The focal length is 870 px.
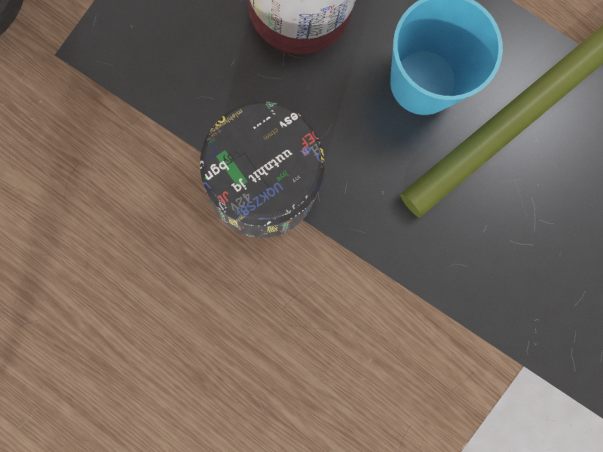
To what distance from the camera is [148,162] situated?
713mm

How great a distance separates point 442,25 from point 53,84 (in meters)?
0.320

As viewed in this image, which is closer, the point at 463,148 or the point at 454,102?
the point at 454,102

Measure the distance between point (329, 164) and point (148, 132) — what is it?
15.2cm

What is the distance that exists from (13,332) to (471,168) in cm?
39.1

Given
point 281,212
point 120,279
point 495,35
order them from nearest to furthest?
point 281,212
point 495,35
point 120,279

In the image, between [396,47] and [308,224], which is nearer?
[396,47]

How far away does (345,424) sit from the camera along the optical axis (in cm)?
69.7

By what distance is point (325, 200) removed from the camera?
0.716 metres

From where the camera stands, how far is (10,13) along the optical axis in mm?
704

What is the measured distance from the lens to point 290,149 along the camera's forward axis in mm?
604

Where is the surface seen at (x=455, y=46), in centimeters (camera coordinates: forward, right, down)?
(70.2, 12.5, -14.6)

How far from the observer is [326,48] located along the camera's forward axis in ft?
2.396

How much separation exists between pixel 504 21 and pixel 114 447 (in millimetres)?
478

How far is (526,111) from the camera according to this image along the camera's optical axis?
70.6 cm

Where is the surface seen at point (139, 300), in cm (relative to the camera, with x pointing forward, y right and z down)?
(70.0, -13.1, 6.0)

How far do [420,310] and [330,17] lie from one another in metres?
0.245

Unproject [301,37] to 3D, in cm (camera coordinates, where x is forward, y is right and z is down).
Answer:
(68.5, 0.0, -14.9)

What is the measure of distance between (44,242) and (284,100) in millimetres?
228

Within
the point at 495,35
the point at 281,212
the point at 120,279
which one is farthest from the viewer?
the point at 120,279

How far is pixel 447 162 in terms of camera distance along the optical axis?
701 millimetres

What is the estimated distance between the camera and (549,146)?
73.0 centimetres

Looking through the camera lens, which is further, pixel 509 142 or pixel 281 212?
pixel 509 142
